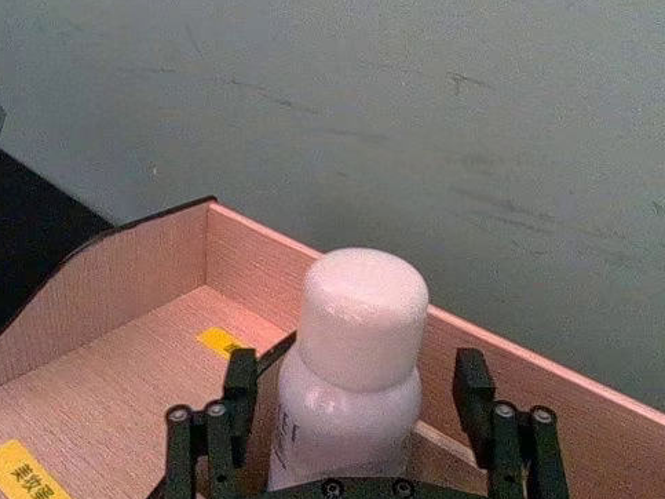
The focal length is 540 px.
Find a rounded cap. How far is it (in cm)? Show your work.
Location: (366, 297)
Edge pixels: (354, 391), (371, 250)
Apparent span = √((371 − 354)² + (391 − 250)²) = 142 px
Real span ≈ 3.9 cm
Depth = focal length × real span / apparent span = 540 × 3.9 / 142 = 14.8 cm
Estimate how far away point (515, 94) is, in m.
0.269
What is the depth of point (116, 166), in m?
0.525
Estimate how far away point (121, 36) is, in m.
0.462
